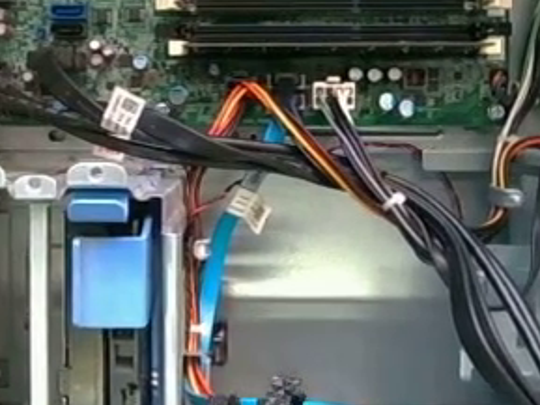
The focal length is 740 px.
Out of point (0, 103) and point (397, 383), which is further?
point (397, 383)

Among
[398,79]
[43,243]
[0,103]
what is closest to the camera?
[43,243]

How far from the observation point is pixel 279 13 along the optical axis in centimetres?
33.9

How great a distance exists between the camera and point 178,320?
0.758 feet

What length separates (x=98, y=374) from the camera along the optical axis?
22.2cm

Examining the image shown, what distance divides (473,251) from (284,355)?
127 millimetres

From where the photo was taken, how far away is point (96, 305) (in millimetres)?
214

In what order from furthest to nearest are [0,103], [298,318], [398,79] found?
[298,318] > [398,79] > [0,103]

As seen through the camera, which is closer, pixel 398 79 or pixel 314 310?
pixel 398 79

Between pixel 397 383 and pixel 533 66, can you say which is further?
pixel 397 383

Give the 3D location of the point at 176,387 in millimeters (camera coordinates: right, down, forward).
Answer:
(-29, 57, 232)

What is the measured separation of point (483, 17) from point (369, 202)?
11.4cm

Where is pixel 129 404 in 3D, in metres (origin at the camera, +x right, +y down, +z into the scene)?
(-0.042, 0.061, 0.225)

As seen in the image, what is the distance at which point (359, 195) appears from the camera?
30.1 centimetres

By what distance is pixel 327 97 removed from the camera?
12.82 inches

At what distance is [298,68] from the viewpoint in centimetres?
34.4

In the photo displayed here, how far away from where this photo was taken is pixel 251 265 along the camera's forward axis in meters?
0.377

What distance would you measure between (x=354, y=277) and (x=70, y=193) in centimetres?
20.0

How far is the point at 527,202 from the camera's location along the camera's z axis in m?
0.332

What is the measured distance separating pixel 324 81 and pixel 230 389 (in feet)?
0.534

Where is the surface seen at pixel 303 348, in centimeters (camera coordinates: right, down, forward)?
(1.6, 7.3, 38.3)

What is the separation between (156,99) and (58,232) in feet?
0.461

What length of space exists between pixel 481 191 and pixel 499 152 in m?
0.030
